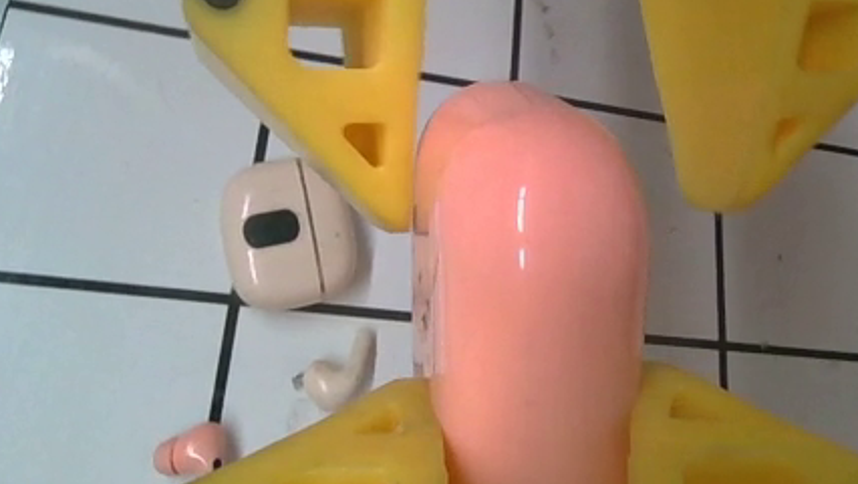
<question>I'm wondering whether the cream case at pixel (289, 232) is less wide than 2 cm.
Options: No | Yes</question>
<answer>No</answer>
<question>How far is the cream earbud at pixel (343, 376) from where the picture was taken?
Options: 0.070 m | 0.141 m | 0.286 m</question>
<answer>0.286 m</answer>
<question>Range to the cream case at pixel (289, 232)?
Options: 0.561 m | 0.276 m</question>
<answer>0.276 m</answer>
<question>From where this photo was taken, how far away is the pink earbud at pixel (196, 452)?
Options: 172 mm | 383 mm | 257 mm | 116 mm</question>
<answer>257 mm</answer>
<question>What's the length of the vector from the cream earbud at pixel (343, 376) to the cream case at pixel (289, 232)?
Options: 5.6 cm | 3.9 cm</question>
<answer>5.6 cm</answer>
